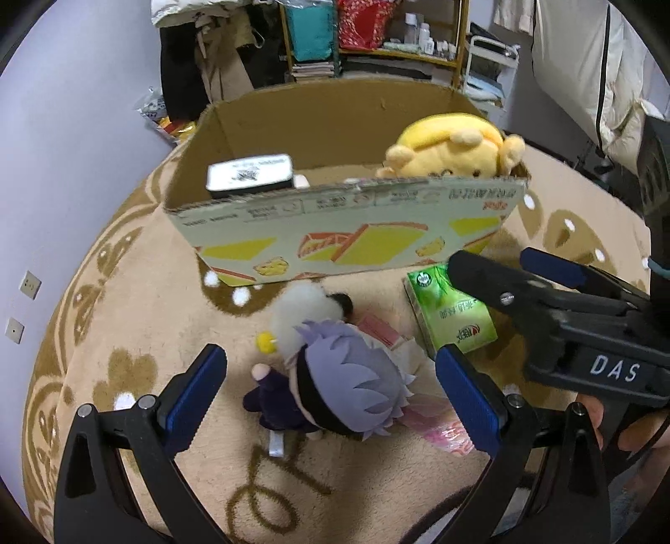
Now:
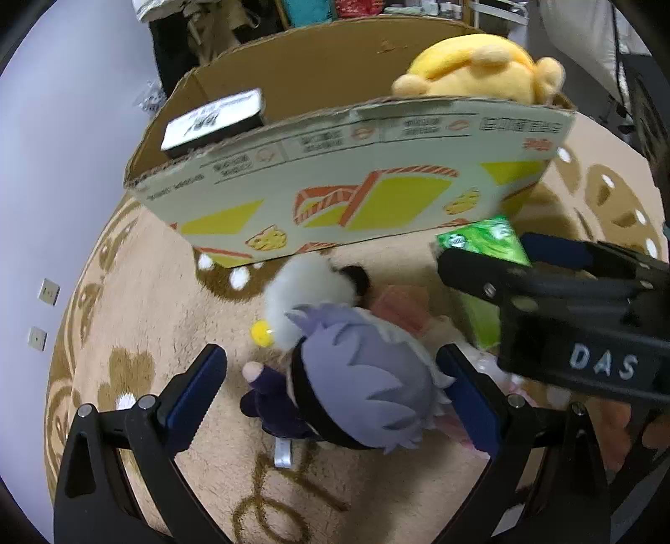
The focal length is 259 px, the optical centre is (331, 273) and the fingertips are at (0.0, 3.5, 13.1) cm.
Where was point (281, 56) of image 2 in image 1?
[295, 104]
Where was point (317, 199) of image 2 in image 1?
[318, 241]
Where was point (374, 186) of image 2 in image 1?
[362, 233]
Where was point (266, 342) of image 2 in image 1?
[270, 350]
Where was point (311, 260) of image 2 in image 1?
[311, 287]
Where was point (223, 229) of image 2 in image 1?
[239, 255]
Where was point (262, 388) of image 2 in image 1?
[268, 385]
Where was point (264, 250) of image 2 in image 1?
[266, 275]
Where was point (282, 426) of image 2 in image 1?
[281, 417]
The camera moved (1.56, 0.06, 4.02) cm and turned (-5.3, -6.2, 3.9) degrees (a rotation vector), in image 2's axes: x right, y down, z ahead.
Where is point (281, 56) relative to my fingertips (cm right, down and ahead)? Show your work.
Same point in image 1: (295, 104)
Lens distortion: too large to triangulate
Estimated depth ≈ 15.2 cm
Right of the camera ≈ -4.0 cm
Down from the camera ≈ -17.7 cm
Offset = (right, down, depth) − fingertips = (-4.0, -17.7, 15.2) − (0.0, 3.5, 13.1) = (-4.0, -21.2, 2.1) cm
Would the fingertips close on that exact spot? no
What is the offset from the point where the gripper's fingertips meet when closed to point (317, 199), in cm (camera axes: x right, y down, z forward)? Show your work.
Same point in image 1: (318, 241)
Lens distortion: small
Corrected for the turn = (318, 241) rotated by (5.3, 6.2, -3.9) degrees = (343, 216)
Parallax in x = 343 − 317 = 26 px
Pixels from centre = 343 − 331 = 12 px
Depth = (focal length × move right − pixels from centre × move ahead) ÷ parallax = (259 × 1.56 − 12 × 4.02) ÷ 26 = (404.04 − 48.24) ÷ 26 = 355.8 ÷ 26 = 13.7 cm
Right of the camera = (x − centre x) × depth ÷ focal length = (317 − 331) × 13.7 ÷ 259 = -0.7 cm
Down from the camera = (y − centre y) × depth ÷ focal length = (199 − 273) × 13.7 ÷ 259 = -3.9 cm
Offset = (right, down, depth) − fingertips = (-0.7, -3.9, 13.7) − (0.0, 3.5, 13.1) = (-0.7, -7.4, 0.6) cm
Would the fingertips close on that exact spot? no
